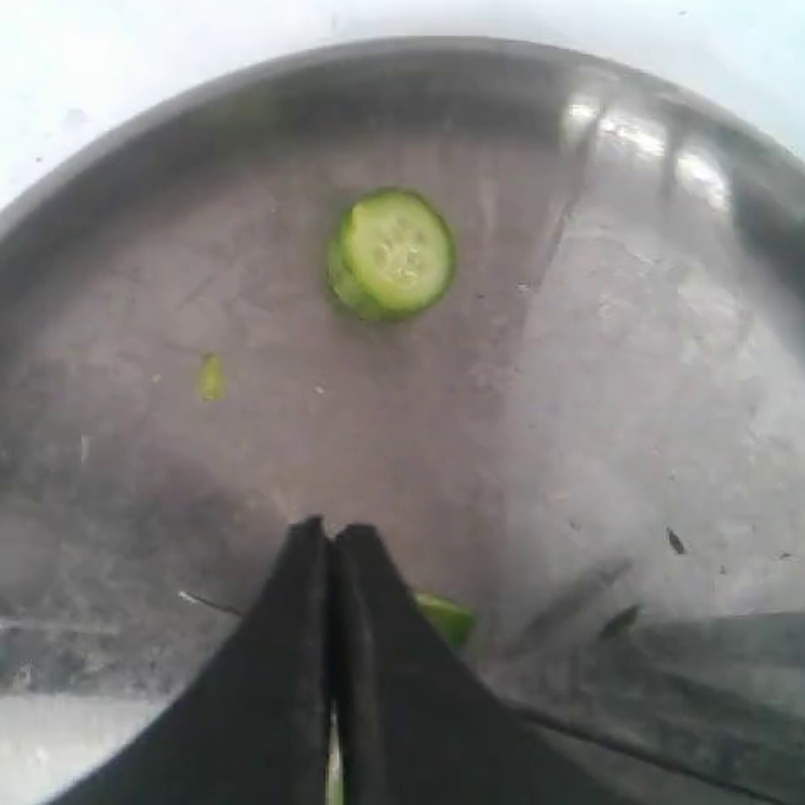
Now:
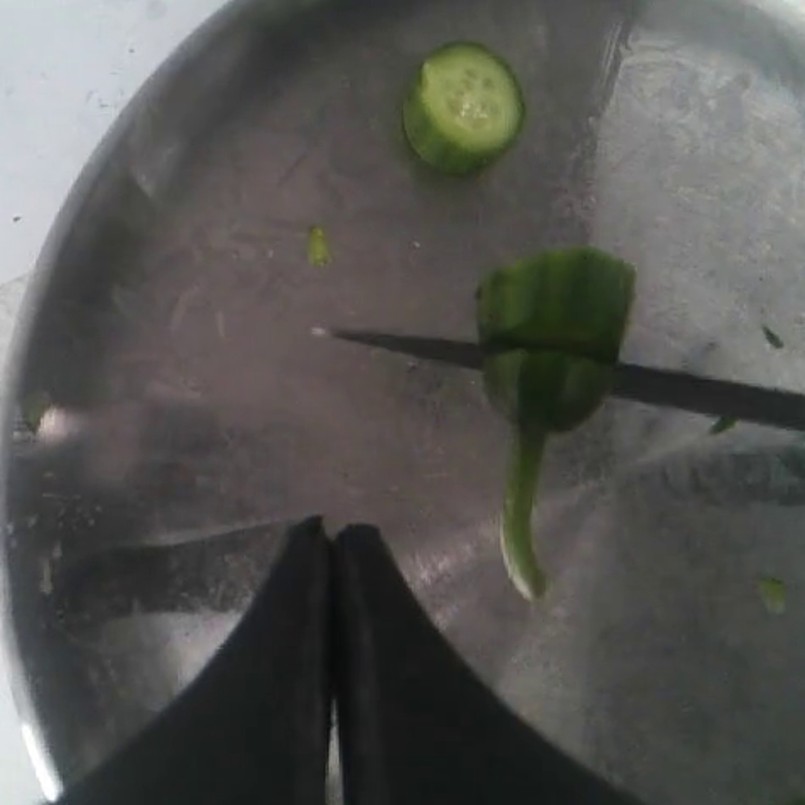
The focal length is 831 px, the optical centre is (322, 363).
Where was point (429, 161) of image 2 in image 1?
[348, 305]
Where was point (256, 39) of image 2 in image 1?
[179, 149]
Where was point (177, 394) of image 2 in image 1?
[19, 522]
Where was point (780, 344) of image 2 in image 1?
[683, 550]
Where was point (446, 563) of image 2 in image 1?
hidden
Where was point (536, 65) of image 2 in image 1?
[474, 221]
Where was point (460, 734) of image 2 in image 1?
on the gripper
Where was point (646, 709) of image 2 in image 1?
out of view
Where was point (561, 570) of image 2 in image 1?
hidden
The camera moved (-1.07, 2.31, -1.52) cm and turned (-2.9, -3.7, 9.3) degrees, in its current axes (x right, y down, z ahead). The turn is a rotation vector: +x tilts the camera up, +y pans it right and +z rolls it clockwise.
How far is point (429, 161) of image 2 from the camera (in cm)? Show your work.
Same point in image 1: (348, 305)
Lens distortion: small
With the camera's turn undone = (348, 305) rotated by (2.9, 3.7, -9.3) degrees = (389, 255)
Disparity in y = 255 − 161 = 94 px
Pixels from centre = 255 − 363 = -108 px
Depth = (focal length × move down − pixels from centre × move ahead) ÷ disparity = (831 × 2.31 − (-108) × (-1.52)) ÷ 94 = (1919.61 − 164.16) ÷ 94 = 1755.45 ÷ 94 = 18.7 cm
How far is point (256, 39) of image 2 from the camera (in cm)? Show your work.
Same point in image 1: (179, 149)
Lens distortion: small
With the camera's turn undone = (179, 149) rotated by (2.9, 3.7, -9.3) degrees = (196, 128)
Disparity in y = 128 − 39 = 89 px
Pixels from centre = 128 − 363 = -235 px
Depth = (focal length × move down − pixels from centre × move ahead) ÷ disparity = (831 × 2.31 − (-235) × (-1.52)) ÷ 89 = (1919.61 − 357.2) ÷ 89 = 1562.41 ÷ 89 = 17.6 cm
